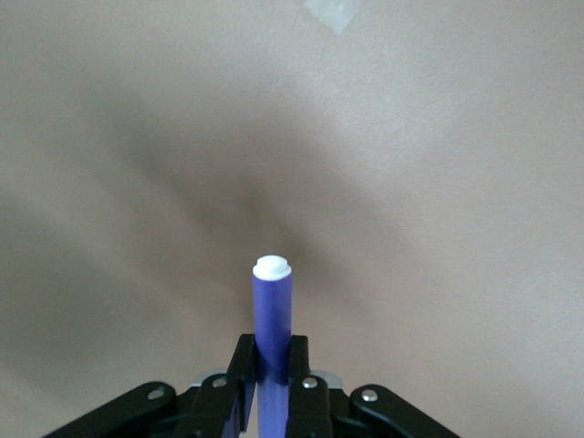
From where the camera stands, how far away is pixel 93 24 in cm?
18.3

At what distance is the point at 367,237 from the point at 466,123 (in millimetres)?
87

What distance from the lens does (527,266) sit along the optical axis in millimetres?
228

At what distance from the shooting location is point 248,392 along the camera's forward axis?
0.446 ft

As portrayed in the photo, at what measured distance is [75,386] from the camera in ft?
0.854

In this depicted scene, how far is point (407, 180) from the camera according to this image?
0.210m

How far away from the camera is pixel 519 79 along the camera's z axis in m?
0.191

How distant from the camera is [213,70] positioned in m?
0.190

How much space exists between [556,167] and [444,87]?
8.5cm

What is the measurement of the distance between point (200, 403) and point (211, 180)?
13.4 centimetres

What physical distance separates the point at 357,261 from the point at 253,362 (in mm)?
104

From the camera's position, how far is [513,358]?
252 millimetres

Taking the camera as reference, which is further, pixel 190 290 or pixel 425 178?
pixel 190 290

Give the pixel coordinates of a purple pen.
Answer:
(271, 319)

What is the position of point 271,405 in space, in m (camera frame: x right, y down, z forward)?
(-0.010, 0.077, 0.149)

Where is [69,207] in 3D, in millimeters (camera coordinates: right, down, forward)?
(-138, -9, 215)

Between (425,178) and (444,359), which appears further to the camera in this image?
(444,359)

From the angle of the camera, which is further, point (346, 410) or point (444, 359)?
point (444, 359)
